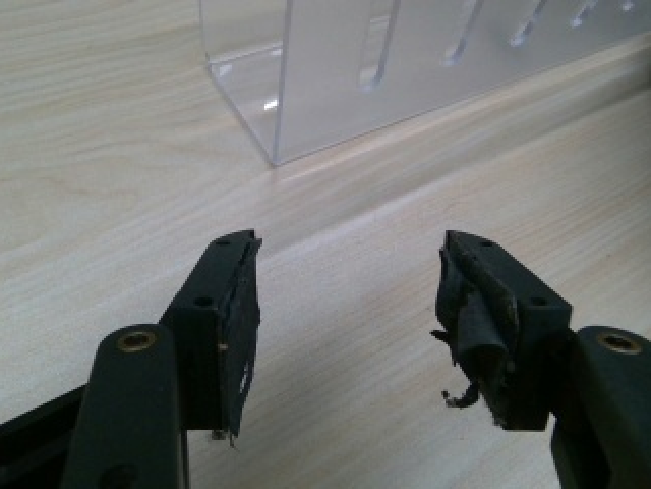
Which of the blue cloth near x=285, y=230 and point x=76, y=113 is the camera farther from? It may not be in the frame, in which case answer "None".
None
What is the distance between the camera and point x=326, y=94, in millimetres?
Looking through the camera, point x=326, y=94 is about 155 millimetres away.
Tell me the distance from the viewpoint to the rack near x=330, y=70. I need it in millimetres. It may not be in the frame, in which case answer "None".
Along the camera's viewing axis, the rack near x=330, y=70 is 145 millimetres out.
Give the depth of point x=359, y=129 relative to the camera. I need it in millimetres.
From the viewpoint of this photo, point x=359, y=129 is 187 millimetres away.
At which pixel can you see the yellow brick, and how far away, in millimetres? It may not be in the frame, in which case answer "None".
None
